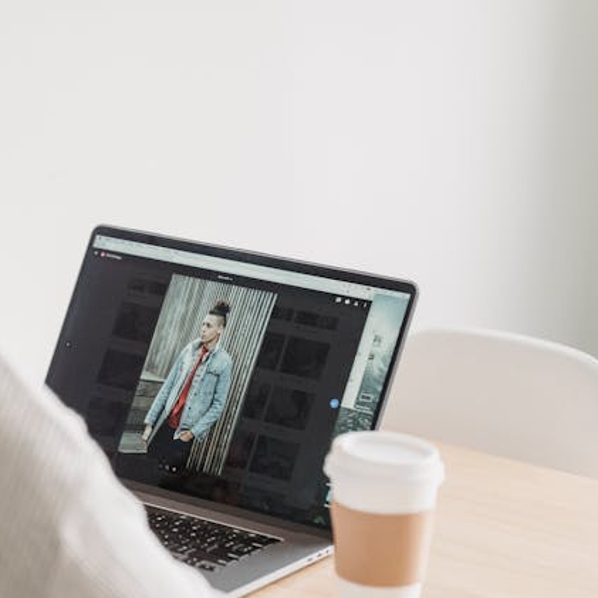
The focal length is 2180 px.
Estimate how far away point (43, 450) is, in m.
1.390
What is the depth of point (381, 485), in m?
1.630
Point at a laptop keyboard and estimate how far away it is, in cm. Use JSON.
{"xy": [203, 539], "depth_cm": 189.4}
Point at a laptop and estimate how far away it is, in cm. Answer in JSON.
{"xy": [226, 391], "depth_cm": 196.1}
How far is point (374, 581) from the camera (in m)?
1.671
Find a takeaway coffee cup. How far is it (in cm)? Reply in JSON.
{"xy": [381, 527], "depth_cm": 164.7}
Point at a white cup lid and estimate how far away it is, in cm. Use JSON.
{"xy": [384, 456], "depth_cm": 165.0}
